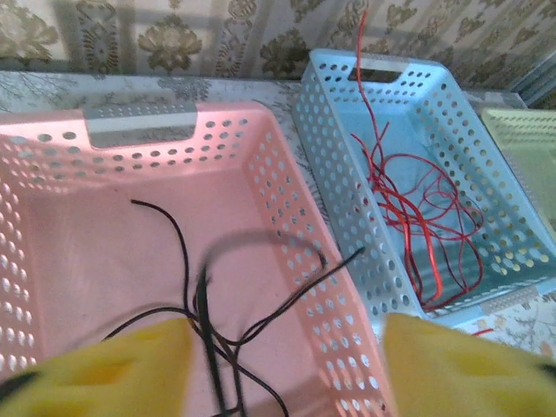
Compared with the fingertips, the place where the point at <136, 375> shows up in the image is lower.
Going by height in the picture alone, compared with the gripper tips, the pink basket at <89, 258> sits higher.
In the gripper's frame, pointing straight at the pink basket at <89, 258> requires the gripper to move down.
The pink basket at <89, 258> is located 22.9 centimeters from the end effector's fingertips.
